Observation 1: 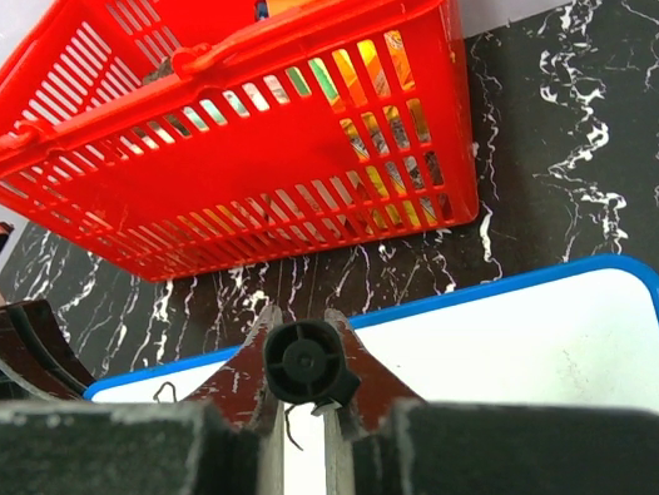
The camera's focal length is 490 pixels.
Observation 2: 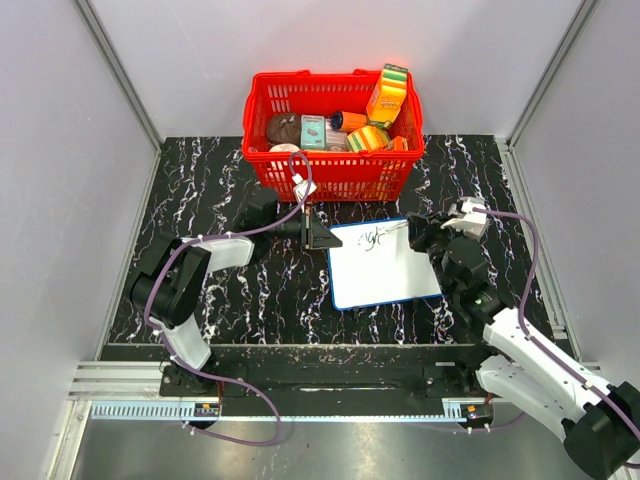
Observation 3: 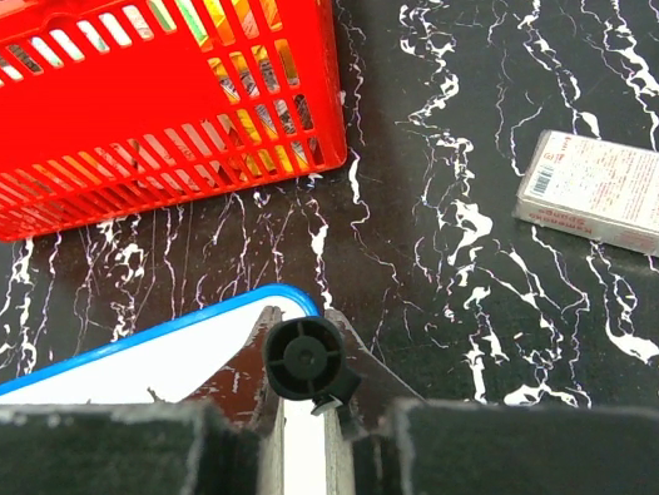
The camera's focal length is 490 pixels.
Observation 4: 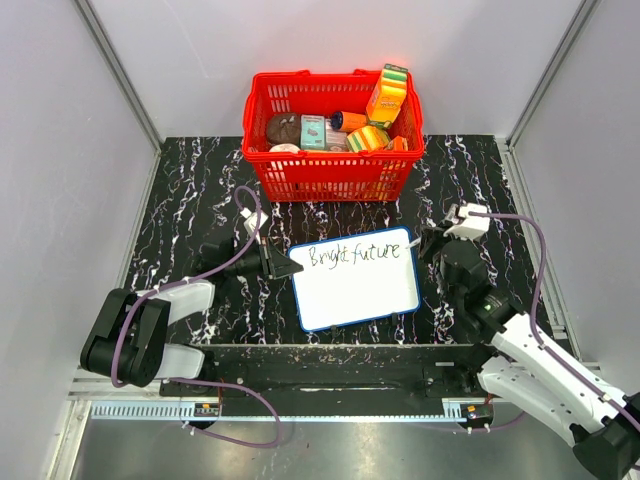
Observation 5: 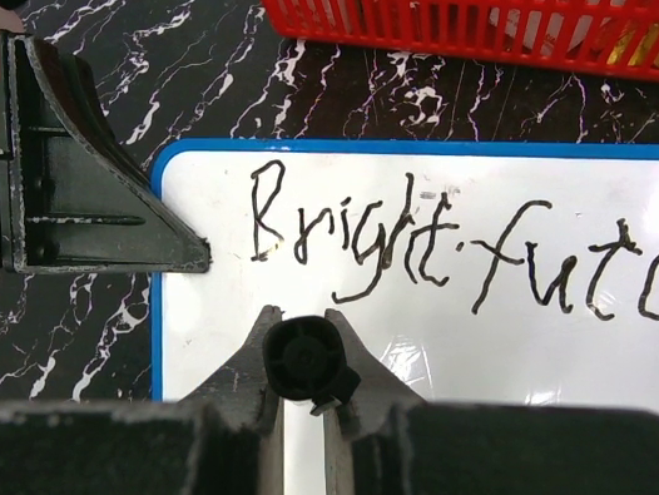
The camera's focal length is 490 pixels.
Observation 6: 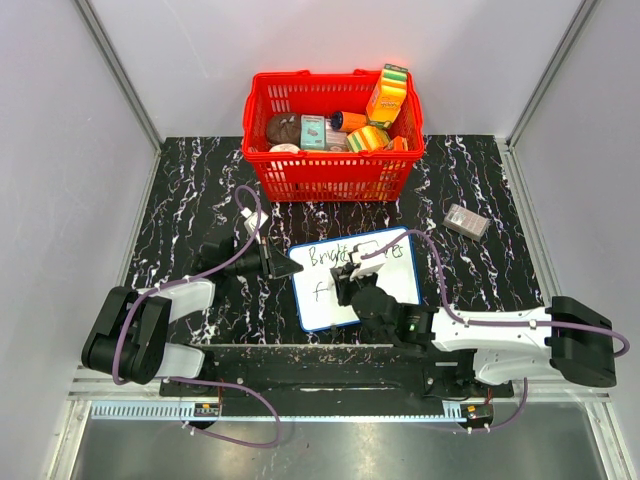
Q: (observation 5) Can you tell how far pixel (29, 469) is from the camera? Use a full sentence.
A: Along the camera's viewing axis, pixel (29, 469) is 0.031 metres out.
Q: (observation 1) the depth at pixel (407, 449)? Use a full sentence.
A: Relative to the camera, pixel (407, 449) sits at a depth of 0.039 metres.
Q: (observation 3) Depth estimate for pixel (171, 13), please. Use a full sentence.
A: The camera is separated from pixel (171, 13) by 0.278 metres.
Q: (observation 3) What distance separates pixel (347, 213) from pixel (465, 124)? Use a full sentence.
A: The distance separating pixel (347, 213) and pixel (465, 124) is roughly 0.131 metres.
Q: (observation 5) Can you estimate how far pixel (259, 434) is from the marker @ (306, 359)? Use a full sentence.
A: Taking depth into account, the marker @ (306, 359) and pixel (259, 434) are 0.030 metres apart.
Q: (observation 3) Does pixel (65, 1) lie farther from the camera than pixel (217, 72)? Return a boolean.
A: false
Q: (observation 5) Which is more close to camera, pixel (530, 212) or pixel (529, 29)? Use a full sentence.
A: Of pixel (530, 212) and pixel (529, 29), the shallower in depth is pixel (530, 212).
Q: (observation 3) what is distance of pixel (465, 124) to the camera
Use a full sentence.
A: Pixel (465, 124) lies at roughly 0.438 metres from the camera.
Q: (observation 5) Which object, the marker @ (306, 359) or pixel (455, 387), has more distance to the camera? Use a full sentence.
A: Given the marker @ (306, 359) and pixel (455, 387), the farther one from the lens is pixel (455, 387).
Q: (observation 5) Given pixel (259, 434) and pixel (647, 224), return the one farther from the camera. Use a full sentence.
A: Depth comparison of pixel (259, 434) and pixel (647, 224): the farther is pixel (647, 224).
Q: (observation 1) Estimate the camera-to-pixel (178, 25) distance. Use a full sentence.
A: The depth of pixel (178, 25) is 0.585 metres.
